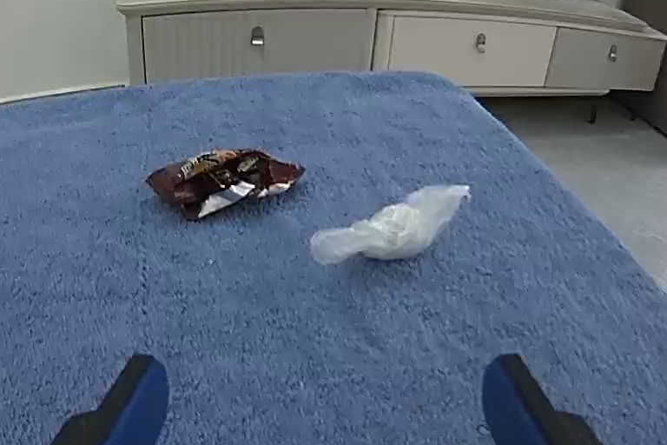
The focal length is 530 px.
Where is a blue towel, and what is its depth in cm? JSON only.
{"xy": [247, 415], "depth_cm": 23.7}
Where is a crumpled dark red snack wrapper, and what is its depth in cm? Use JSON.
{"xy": [226, 181], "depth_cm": 35.6}
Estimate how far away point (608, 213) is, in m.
1.273
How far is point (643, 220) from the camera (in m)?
1.258
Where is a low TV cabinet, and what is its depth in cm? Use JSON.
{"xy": [386, 42], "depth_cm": 133.5}
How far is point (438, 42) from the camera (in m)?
1.377
